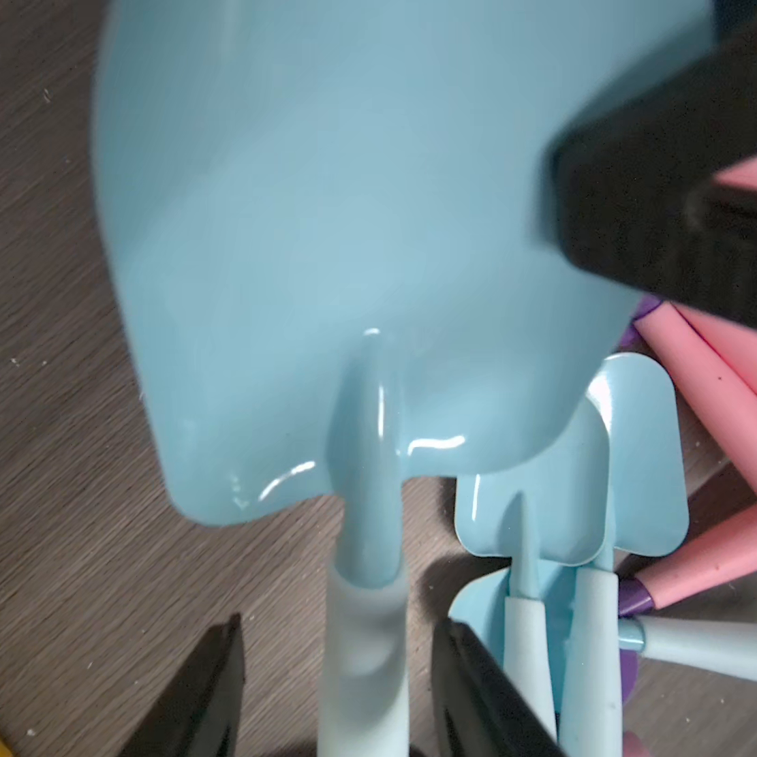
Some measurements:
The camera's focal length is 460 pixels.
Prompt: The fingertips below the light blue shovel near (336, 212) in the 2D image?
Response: Yes.

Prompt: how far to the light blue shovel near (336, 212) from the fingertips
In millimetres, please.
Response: 81 mm.

